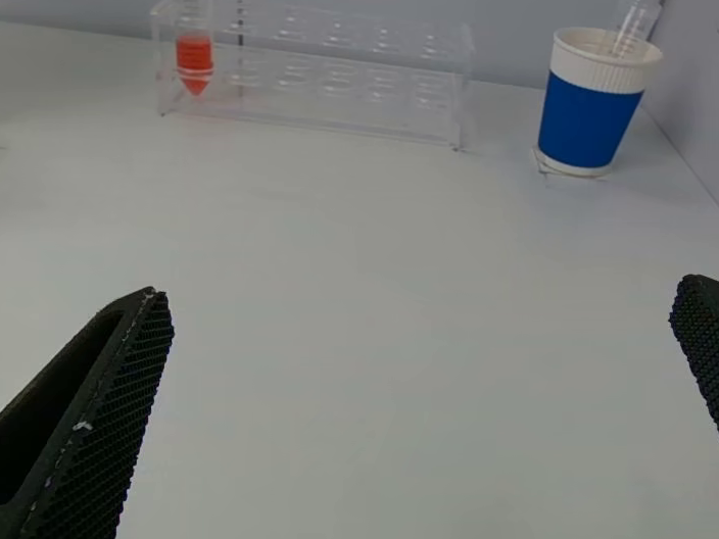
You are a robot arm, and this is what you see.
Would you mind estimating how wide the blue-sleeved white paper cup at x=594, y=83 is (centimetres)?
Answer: I'd estimate 6.3 centimetres.
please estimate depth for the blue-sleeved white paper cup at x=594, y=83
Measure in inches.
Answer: Depth: 17.9 inches.
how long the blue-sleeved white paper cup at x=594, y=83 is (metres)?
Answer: Estimated 0.111 metres.
